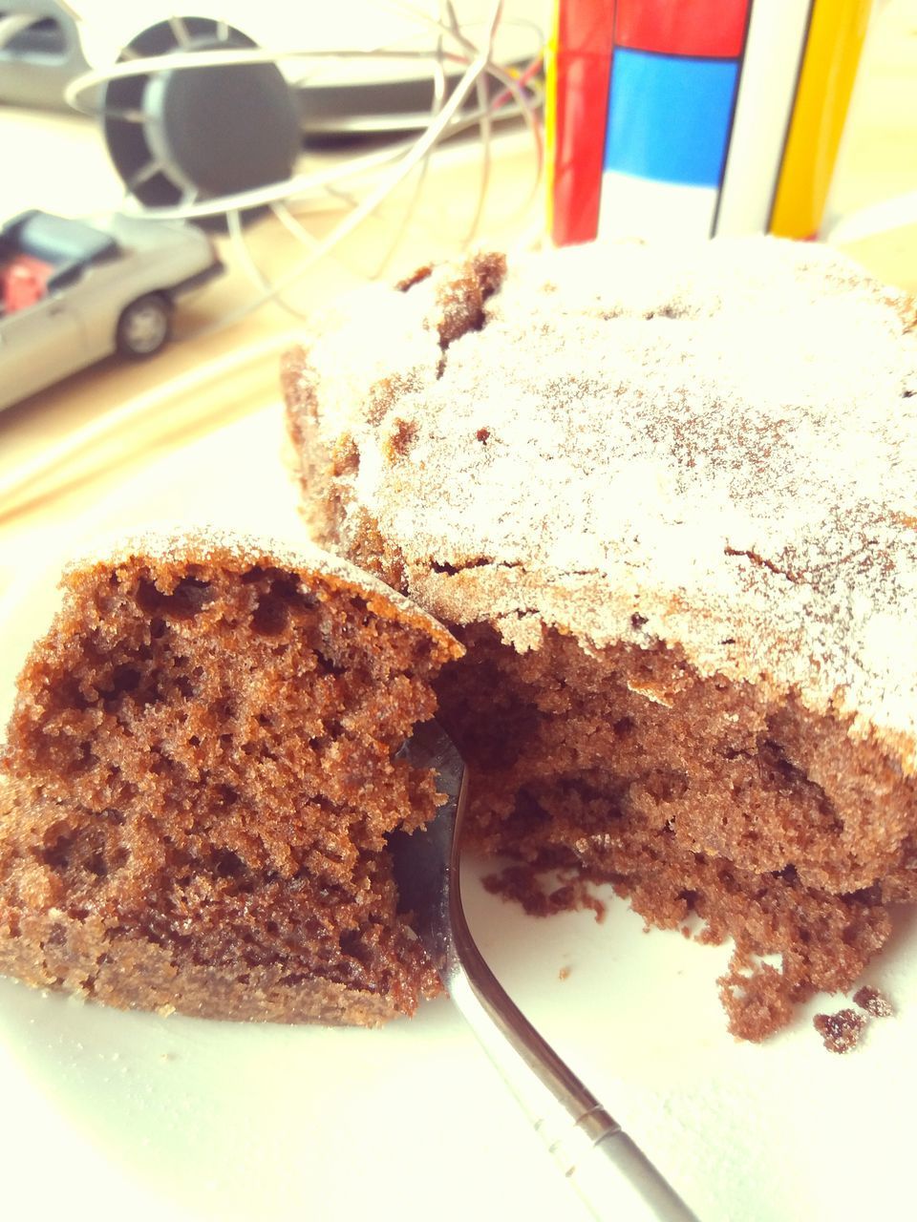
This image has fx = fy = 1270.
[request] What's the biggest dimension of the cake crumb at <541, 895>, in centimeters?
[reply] 1.2 centimeters
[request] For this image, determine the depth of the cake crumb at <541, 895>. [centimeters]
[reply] 12.4 centimeters
